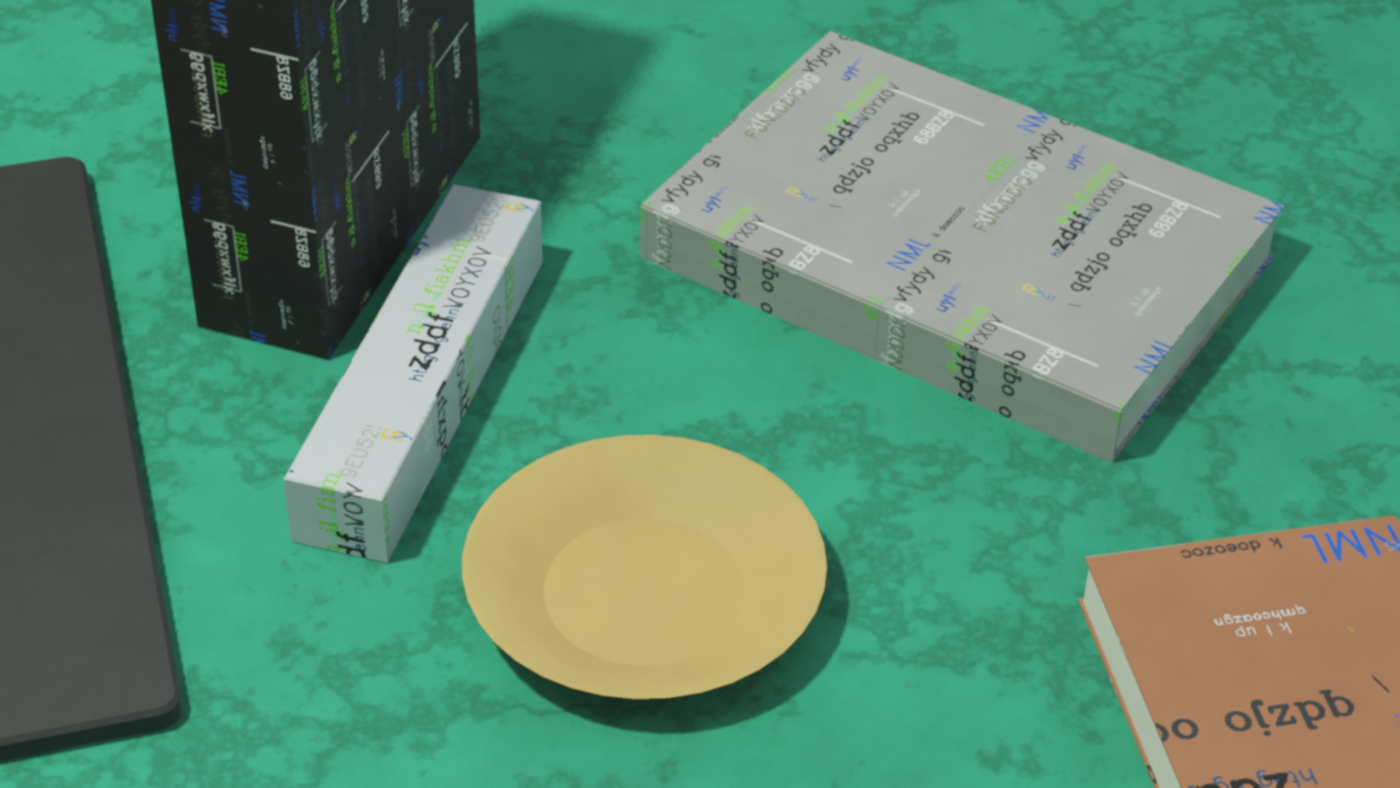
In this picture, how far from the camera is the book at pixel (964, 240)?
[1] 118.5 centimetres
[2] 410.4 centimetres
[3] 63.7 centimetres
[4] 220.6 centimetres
[1] 118.5 centimetres
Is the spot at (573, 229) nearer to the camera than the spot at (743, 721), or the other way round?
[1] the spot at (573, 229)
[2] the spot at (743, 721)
[2] the spot at (743, 721)
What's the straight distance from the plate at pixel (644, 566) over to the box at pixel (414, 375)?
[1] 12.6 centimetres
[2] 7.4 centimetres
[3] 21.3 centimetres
[1] 12.6 centimetres
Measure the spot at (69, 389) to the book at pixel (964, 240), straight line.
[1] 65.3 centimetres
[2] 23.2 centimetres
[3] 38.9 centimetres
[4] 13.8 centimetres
[3] 38.9 centimetres
